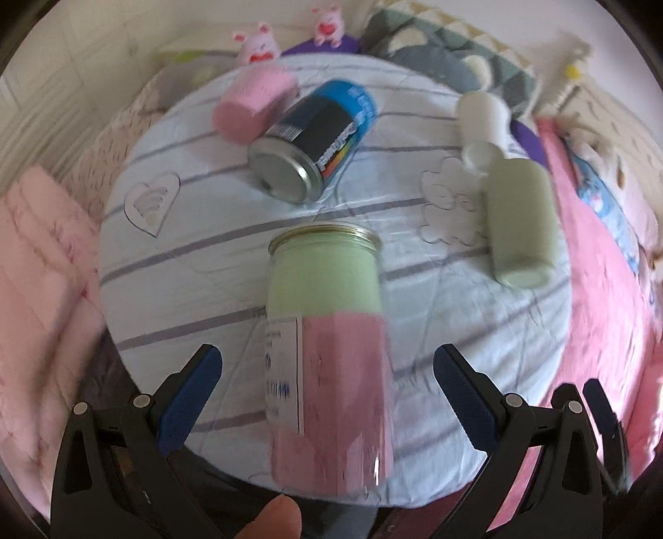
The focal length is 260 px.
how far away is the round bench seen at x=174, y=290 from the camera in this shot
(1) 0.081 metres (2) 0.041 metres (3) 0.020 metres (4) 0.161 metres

4

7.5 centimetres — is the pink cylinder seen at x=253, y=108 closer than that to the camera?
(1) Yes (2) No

2

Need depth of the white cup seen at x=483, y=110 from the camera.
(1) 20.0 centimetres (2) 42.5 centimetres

1

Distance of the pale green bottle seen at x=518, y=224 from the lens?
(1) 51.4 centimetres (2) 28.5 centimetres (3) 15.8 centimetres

3

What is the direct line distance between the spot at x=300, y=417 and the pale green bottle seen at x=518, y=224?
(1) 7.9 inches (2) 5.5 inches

1

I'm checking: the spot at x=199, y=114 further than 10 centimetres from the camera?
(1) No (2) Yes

2

